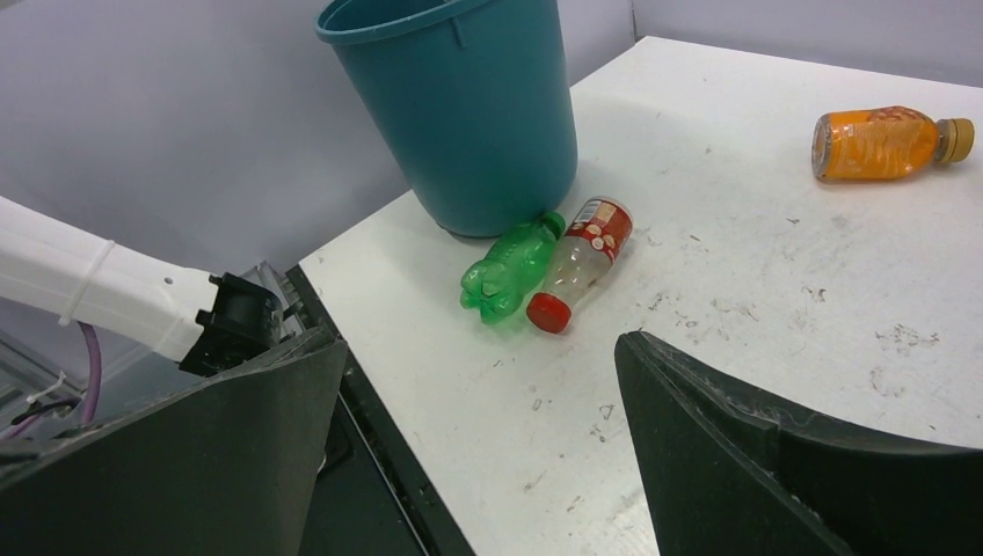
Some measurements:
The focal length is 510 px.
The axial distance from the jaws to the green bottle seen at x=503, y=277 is 8.8 inches.
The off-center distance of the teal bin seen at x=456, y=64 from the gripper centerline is 0.9 inches left.
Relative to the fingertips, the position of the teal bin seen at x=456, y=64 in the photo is higher.
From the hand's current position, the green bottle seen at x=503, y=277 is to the right.
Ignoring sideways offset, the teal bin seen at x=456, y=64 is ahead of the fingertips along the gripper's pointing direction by 13.0 inches.
